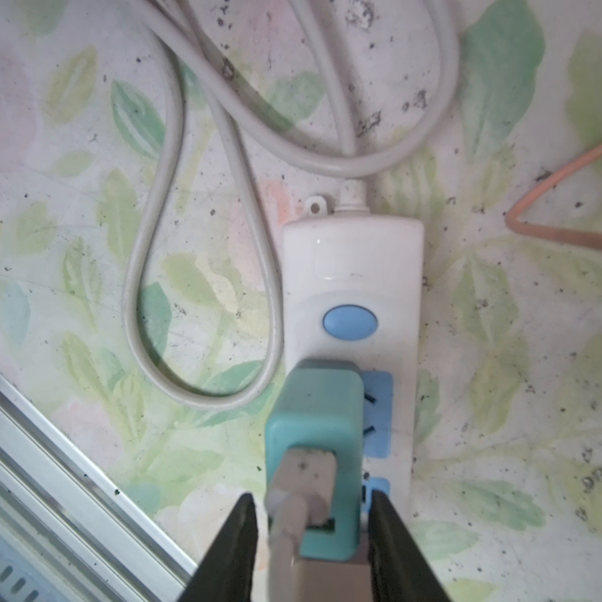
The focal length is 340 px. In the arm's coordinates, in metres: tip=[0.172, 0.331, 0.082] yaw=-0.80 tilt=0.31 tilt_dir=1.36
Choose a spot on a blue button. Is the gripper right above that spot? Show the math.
Blue button: pixel (349, 322)
Spot straight below the gripper: (334, 398)
Offset right in the image ≈ 0.009 m
Offset up in the image ≈ 0.041 m
Image right, in the arm's axes = (cos(yaw), sin(yaw)) = (cos(-0.80), sin(-0.80)) = (0.697, -0.717)
Image up, in the arm's axes = (-sin(yaw), cos(yaw)) = (0.717, 0.697)
Move = offset right · image right + offset up · image up = 0.009 · (0.697, -0.717) + 0.041 · (0.717, 0.697) = (0.036, 0.022) m
Goal = tip + move = (0.172, 0.331) + (0.036, 0.022) = (0.208, 0.353) m
Length of the move = √(0.036² + 0.022²) = 0.042 m
Lined up (within 0.02 m)? 0.042 ≥ 0.02, so no
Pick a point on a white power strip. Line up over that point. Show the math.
White power strip: pixel (349, 256)
Spot straight below the gripper: (334, 398)
Offset right in the image ≈ 0.009 m
Offset up in the image ≈ 0.064 m
Image right, in the arm's axes = (cos(yaw), sin(yaw)) = (cos(-0.80), sin(-0.80)) = (0.697, -0.717)
Image up, in the arm's axes = (-sin(yaw), cos(yaw)) = (0.717, 0.697)
Move = offset right · image right + offset up · image up = 0.009 · (0.697, -0.717) + 0.064 · (0.717, 0.697) = (0.052, 0.038) m
Goal = tip + move = (0.172, 0.331) + (0.052, 0.038) = (0.224, 0.369) m
Length of the move = √(0.052² + 0.038²) = 0.064 m
Already lined up (within 0.02 m)? 0.064 ≥ 0.02, so no
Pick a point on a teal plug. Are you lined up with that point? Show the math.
Teal plug: pixel (316, 412)
Spot straight below the gripper: (334, 398)
Offset right in the image ≈ 0.003 m
Offset up in the image ≈ 0.028 m (as if seen from straight overhead; perspective puts the point's pixel below the landing spot)
Image right, in the arm's axes = (cos(yaw), sin(yaw)) = (cos(-0.80), sin(-0.80)) = (0.697, -0.717)
Image up, in the arm's axes = (-sin(yaw), cos(yaw)) = (0.717, 0.697)
Move = offset right · image right + offset up · image up = 0.003 · (0.697, -0.717) + 0.028 · (0.717, 0.697) = (0.022, 0.017) m
Goal = tip + move = (0.172, 0.331) + (0.022, 0.017) = (0.194, 0.348) m
Length of the move = √(0.022² + 0.017²) = 0.028 m
Lined up (within 0.02 m)? 0.028 ≥ 0.02, so no
